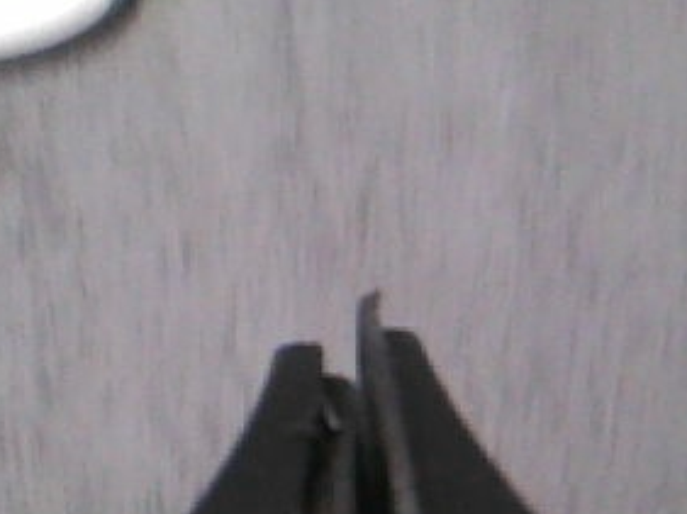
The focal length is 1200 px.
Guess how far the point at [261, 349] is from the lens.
About 27.3 centimetres
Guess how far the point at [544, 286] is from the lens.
About 28.2 centimetres
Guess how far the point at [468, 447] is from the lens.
About 9.3 centimetres
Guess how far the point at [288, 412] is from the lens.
About 9.9 centimetres
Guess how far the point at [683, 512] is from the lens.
About 22.8 centimetres
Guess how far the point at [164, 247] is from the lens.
About 30.8 centimetres
